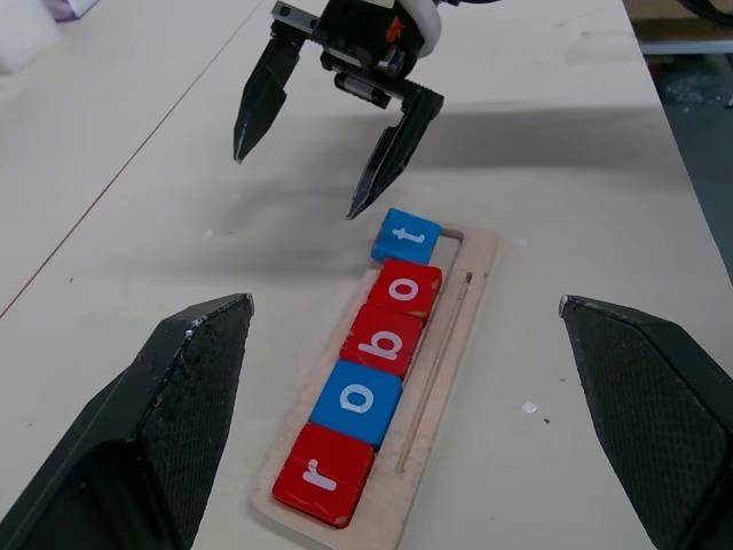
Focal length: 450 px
camera range to the spot at pixel 143,320: 8.9 inches
nearer of the spot at pixel 677,401 and the spot at pixel 296,249: the spot at pixel 677,401
the spot at pixel 336,174 vs the spot at pixel 462,291 depth delta: 2.6 inches
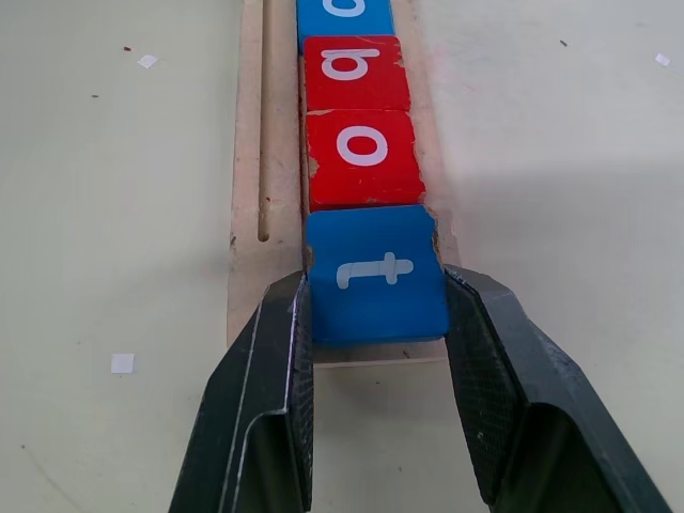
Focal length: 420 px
camera range to the spot at pixel 335,483: 3.2 inches
